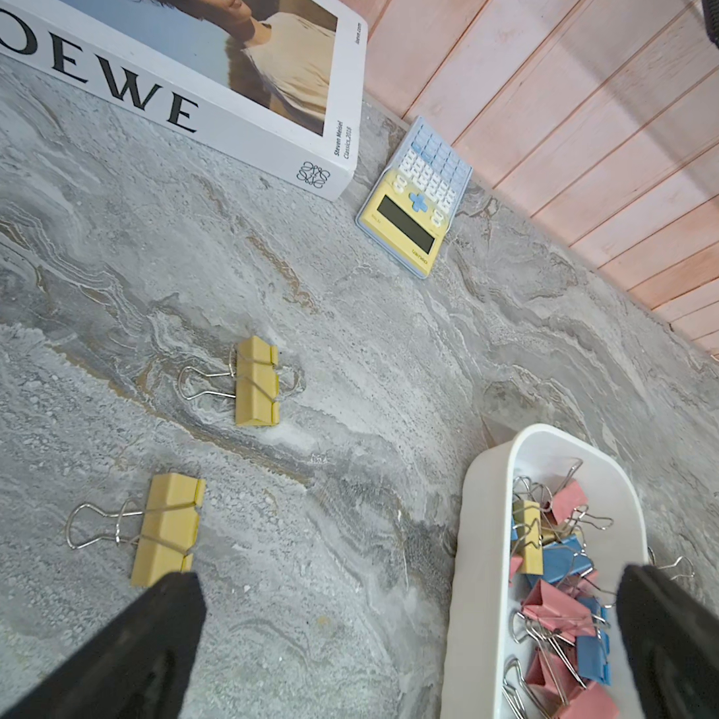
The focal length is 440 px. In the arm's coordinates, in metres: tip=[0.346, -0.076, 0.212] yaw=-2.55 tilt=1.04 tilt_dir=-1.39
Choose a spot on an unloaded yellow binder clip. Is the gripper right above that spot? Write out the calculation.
Unloaded yellow binder clip: at (163, 544)
Going straight down, the gripper lands at: (208, 571)
Offset right in the image ≈ -0.027 m
Offset up in the image ≈ 0.012 m
Image right, in the arm's axes = (cos(yaw), sin(yaw)) = (cos(-2.55), sin(-2.55)) = (-0.830, -0.558)
Image up, in the arm's axes = (-sin(yaw), cos(yaw)) = (0.558, -0.830)
Move = offset right · image right + offset up · image up = -0.027 · (-0.830, -0.558) + 0.012 · (0.558, -0.830) = (0.029, 0.005) m
Goal = tip + move = (0.346, -0.076) + (0.029, 0.005) = (0.375, -0.071) m
Distance to move = √(0.029² + 0.005²) = 0.029 m
Lined up (within 0.02 m)? 0.029 ≥ 0.02, so no
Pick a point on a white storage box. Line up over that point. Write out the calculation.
White storage box: at (541, 450)
Going straight down, the gripper lands at: (208, 571)
Offset right in the image ≈ 0.237 m
Offset up in the image ≈ 0.080 m
Image right, in the arm's axes = (cos(yaw), sin(yaw)) = (cos(-2.55), sin(-2.55)) = (-0.830, -0.558)
Image up, in the arm's axes = (-sin(yaw), cos(yaw)) = (0.558, -0.830)
Move = offset right · image right + offset up · image up = 0.237 · (-0.830, -0.558) + 0.080 · (0.558, -0.830) = (-0.152, -0.199) m
Goal = tip + move = (0.346, -0.076) + (-0.152, -0.199) = (0.194, -0.275) m
Distance to move = √((-0.152)² + (-0.199)²) = 0.250 m
Lined up to begin with (within 0.02 m)? 0.250 ≥ 0.02, so no
